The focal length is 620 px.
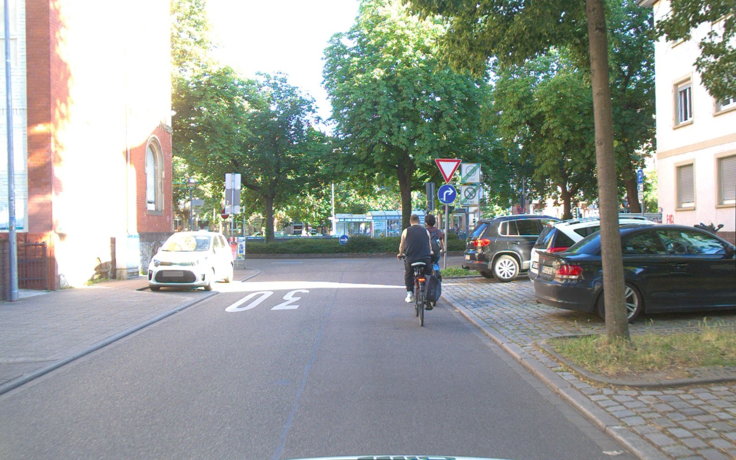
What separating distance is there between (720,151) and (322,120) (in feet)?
80.9

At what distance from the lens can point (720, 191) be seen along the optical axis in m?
21.3

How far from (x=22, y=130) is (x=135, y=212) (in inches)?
221

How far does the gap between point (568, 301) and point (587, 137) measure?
19611mm

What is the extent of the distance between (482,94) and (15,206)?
87.1 ft

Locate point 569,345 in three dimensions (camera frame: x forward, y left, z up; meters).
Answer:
(7.30, -2.30, -1.34)

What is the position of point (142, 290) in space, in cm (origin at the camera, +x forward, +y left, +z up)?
(1601, 598, -158)

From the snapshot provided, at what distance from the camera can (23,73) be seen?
15447 millimetres

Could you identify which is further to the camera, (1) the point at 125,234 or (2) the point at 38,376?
(1) the point at 125,234

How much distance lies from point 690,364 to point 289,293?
10104mm

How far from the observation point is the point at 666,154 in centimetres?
2476

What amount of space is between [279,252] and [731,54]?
3133 centimetres

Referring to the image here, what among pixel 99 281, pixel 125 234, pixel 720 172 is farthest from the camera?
pixel 720 172

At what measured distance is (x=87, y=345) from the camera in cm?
855

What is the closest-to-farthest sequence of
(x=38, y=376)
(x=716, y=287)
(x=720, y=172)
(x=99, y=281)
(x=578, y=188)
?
(x=38, y=376) → (x=716, y=287) → (x=99, y=281) → (x=720, y=172) → (x=578, y=188)

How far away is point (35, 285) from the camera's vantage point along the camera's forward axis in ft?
50.4

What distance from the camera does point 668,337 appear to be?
292 inches

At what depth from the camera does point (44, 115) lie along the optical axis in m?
15.4

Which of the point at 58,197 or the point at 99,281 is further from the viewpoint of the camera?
the point at 99,281

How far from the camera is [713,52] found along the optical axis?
23.4ft

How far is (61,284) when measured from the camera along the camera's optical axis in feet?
51.2

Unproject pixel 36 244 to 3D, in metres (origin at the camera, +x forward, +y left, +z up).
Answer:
(15.30, 8.33, -0.42)

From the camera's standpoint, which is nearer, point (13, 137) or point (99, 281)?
point (13, 137)
